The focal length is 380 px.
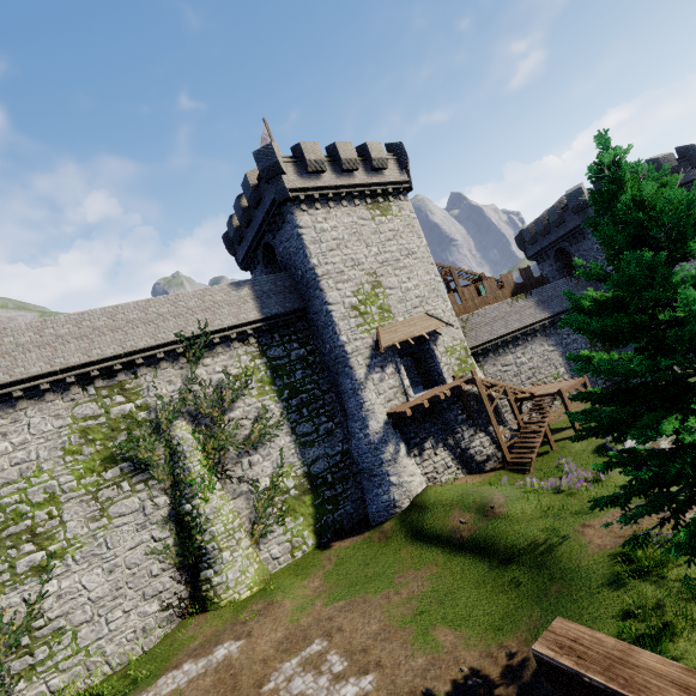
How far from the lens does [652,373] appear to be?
7237 millimetres

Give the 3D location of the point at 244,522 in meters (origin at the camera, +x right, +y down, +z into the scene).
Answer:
(-5.58, 9.48, 20.64)

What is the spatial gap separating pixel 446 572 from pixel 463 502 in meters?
3.92

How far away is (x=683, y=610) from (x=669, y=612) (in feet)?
1.12

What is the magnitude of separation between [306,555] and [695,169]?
42746 millimetres

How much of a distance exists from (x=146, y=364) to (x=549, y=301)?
30.6m

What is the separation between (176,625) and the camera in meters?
18.1

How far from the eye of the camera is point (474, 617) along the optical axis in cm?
1283

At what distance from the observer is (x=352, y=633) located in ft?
45.9

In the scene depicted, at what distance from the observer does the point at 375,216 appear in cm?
2619

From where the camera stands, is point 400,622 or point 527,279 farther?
point 527,279

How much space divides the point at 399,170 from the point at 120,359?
71.2 feet

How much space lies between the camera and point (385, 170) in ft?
88.4

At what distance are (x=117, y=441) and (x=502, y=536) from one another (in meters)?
18.3

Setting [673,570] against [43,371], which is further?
[43,371]

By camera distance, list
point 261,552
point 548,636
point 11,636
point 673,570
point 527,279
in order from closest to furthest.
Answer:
point 548,636, point 673,570, point 11,636, point 261,552, point 527,279

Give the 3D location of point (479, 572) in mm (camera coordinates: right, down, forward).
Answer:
(5209, 8857, 14879)

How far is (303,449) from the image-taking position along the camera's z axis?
75.8 feet

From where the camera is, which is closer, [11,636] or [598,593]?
[598,593]

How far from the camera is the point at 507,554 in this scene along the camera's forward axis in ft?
48.4

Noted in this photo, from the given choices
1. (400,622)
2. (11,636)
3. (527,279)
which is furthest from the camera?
(527,279)

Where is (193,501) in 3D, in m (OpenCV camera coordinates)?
(-7.73, 7.67, 19.11)

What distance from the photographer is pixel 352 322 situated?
2332 cm
